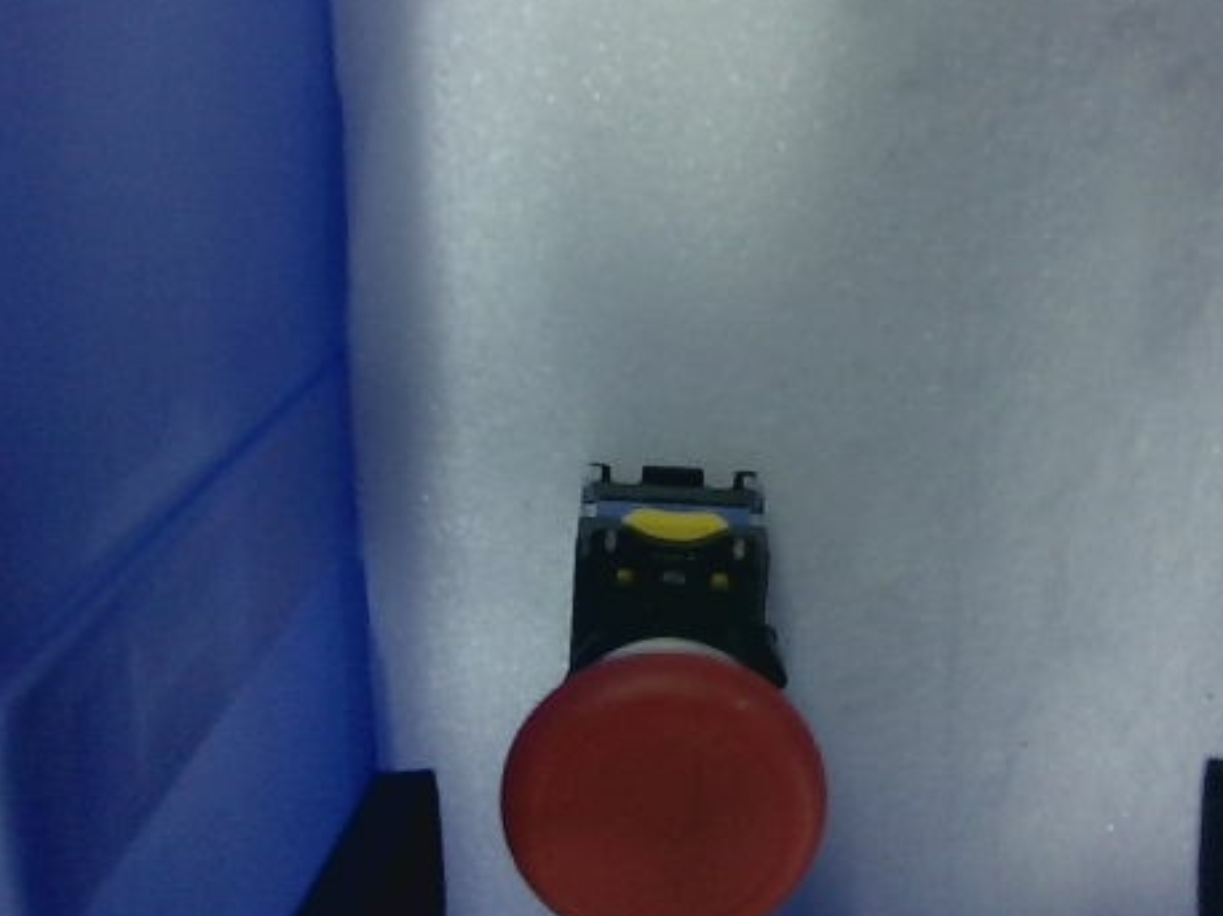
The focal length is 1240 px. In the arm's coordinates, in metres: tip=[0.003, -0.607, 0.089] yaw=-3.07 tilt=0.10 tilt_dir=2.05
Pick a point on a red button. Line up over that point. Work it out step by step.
Red button: at (662, 802)
Where the gripper would land: (810, 795)
Gap right in the image ≈ -0.019 m
Gap up in the image ≈ 0.009 m
Image right, in the arm's axes = (cos(yaw), sin(yaw)) = (cos(-3.07), sin(-3.07)) = (-0.997, -0.072)
Image up, in the arm's axes = (-sin(yaw), cos(yaw)) = (0.072, -0.997)
Move = gap right * image right + gap up * image up = -0.019 * (-0.997, -0.072) + 0.009 * (0.072, -0.997) = (0.020, -0.008) m
Target = tip + move = (0.003, -0.607) + (0.020, -0.008) = (0.023, -0.615) m
Distance to move = sqrt(0.020^2 + (-0.008)^2) = 0.022 m
Lined up before moving (within 0.02 m)? 0.022 >= 0.02, so no
